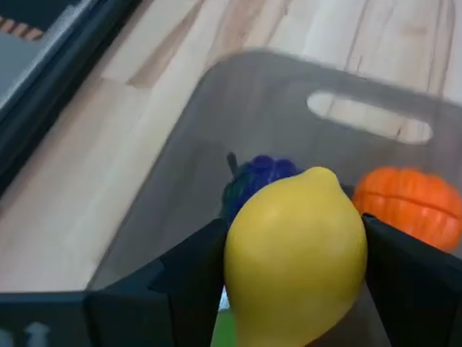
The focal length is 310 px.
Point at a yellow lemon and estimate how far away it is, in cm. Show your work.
Position in the image: (295, 246)
Endpoints: (225, 257), (366, 257)
Size in pixels = 366 - 225 = 141 px
Real size ≈ 4.0 cm
Distance from the camera = focal length × real size / size in pixels = 310 × 4.0 / 141 = 8.8 cm
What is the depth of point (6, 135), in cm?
19.0
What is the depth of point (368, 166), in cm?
19.9
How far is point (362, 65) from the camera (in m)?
0.232
